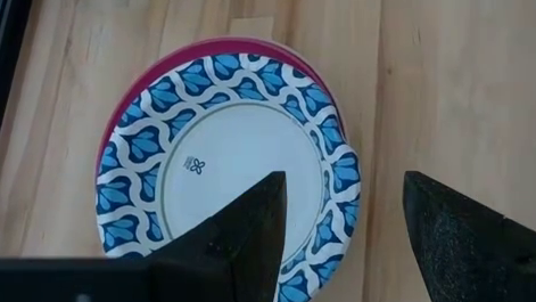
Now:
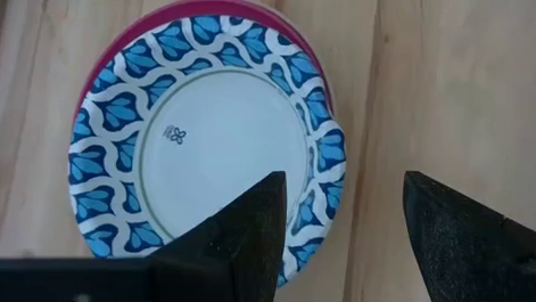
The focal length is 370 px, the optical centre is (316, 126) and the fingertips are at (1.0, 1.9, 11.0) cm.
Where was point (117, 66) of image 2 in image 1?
[144, 102]
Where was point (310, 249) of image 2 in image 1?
[331, 266]
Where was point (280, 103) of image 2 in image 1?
[294, 132]
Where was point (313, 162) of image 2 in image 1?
[329, 184]
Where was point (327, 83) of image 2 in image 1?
[338, 111]
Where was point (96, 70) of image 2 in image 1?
[122, 106]
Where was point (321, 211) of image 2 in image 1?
[339, 229]
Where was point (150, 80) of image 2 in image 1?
[173, 114]
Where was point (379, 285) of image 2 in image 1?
out of view
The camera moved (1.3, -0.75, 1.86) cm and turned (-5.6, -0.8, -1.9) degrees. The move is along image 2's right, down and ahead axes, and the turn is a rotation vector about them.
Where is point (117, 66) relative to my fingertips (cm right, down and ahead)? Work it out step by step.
Same point in image 1: (144, 102)
Lens distortion: small
Corrected for the turn = (144, 102) rotated by (5.6, 0.8, 1.9) degrees = (150, 60)
Parallax in x = 150 - 117 = 33 px
Pixels from centre = 150 - 316 = -166 px
Depth = (focal length * move right - pixels from centre * move ahead) / parallax = (370 * 1.3 - (-166) * 1.86) / 33 = (481 - (-308.76)) / 33 = 789.76 / 33 = 23.9 cm
Right of the camera = (x - centre x) * depth / focal length = (117 - 316) * 23.9 / 370 = -12.9 cm
Down from the camera = (y - centre y) * depth / focal length = (66 - 126) * 23.9 / 370 = -3.9 cm
Offset = (right, down, depth) - fingertips = (-12.9, -3.9, 23.9) - (1.0, 1.9, 11.0) = (-13.9, -5.8, 12.9) cm
Is that point where the fingertips would close? no
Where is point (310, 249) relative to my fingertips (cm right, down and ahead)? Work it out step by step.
Same point in image 1: (331, 266)
Lens distortion: small
Corrected for the turn = (331, 266) rotated by (5.6, 0.8, 1.9) degrees = (332, 227)
Parallax in x = 332 - 310 = 22 px
Pixels from centre = 332 - 316 = 16 px
Depth = (focal length * move right - pixels from centre * move ahead) / parallax = (370 * 1.3 - 16 * 1.86) / 22 = (481 - 29.76) / 22 = 451.24 / 22 = 20.5 cm
Right of the camera = (x - centre x) * depth / focal length = (310 - 316) * 20.5 / 370 = -0.3 cm
Down from the camera = (y - centre y) * depth / focal length = (249 - 126) * 20.5 / 370 = 6.8 cm
Offset = (right, down, depth) - fingertips = (-0.3, 6.8, 20.5) - (1.0, 1.9, 11.0) = (-1.3, 4.9, 9.5) cm
Is that point where the fingertips would close? no
